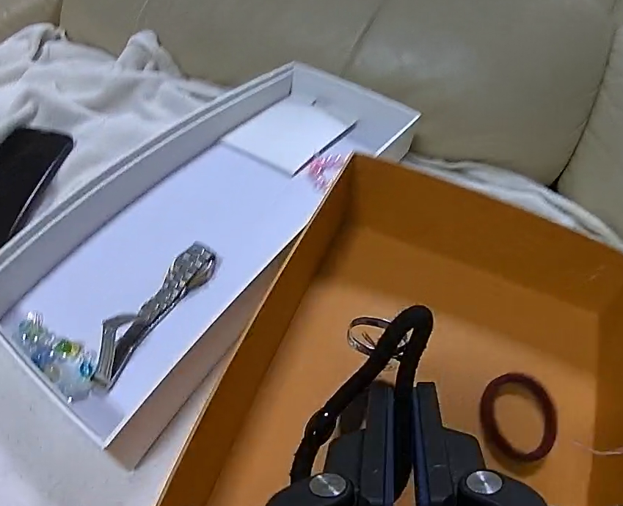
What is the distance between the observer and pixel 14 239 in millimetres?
229

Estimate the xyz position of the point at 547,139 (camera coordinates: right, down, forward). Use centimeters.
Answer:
(22.8, -11.6, 39.1)

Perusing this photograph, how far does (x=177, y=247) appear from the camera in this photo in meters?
0.287

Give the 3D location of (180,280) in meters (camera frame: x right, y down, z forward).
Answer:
(-0.078, 0.015, 0.259)

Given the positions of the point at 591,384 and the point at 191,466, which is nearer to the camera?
the point at 191,466

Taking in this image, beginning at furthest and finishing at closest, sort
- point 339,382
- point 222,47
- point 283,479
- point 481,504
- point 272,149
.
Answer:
point 222,47 → point 272,149 → point 339,382 → point 283,479 → point 481,504

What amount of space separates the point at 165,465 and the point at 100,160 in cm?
25.7

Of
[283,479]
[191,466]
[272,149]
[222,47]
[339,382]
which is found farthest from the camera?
[222,47]

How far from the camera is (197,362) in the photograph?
0.211 metres

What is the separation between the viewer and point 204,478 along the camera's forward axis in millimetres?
178

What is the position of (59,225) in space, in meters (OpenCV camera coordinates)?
(-0.162, -0.019, 0.255)

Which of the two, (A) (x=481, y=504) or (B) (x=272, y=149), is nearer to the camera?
(A) (x=481, y=504)

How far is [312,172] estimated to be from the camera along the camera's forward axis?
35.2 centimetres

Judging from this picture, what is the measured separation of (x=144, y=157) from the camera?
30.0 centimetres

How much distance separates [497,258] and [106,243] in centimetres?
26.1

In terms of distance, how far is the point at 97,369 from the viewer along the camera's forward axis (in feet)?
0.705

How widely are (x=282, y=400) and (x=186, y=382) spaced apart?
5.1 centimetres

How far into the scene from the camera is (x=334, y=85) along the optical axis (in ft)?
1.308

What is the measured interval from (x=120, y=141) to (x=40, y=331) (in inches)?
7.67

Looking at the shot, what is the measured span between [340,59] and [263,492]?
37.3 centimetres

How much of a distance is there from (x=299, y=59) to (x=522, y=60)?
220mm

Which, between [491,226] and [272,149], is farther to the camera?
[272,149]

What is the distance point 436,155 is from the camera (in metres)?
0.410
